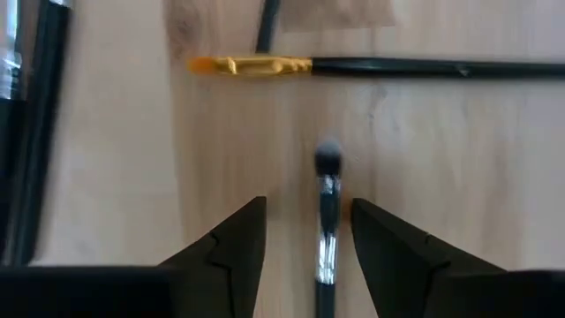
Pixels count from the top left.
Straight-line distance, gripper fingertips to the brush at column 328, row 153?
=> 2.2cm
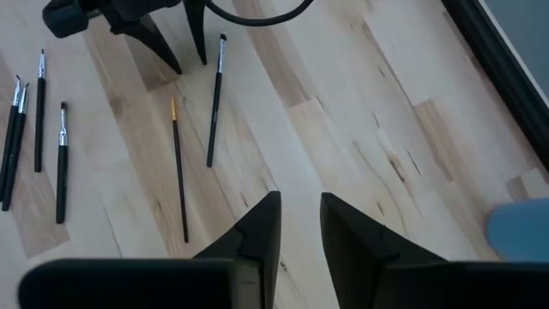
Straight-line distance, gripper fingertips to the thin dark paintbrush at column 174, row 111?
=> 24.3cm
